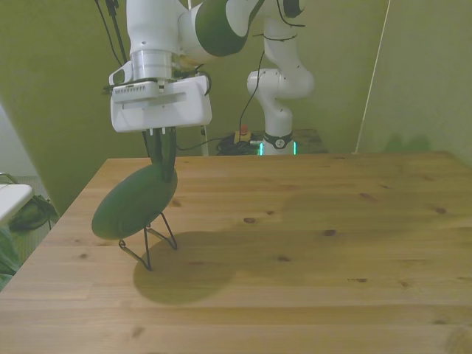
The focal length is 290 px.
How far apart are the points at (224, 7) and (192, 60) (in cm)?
12.0
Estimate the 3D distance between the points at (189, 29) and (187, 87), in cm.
11.5
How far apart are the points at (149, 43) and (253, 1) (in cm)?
22.6
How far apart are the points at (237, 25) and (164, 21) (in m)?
0.121
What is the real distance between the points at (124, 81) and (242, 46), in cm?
22.1
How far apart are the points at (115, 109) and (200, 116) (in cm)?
18.3
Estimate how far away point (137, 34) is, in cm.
47.9
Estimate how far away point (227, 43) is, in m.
0.496
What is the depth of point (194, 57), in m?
0.547
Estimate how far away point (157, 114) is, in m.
0.508
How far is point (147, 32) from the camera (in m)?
0.475
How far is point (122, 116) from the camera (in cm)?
53.8
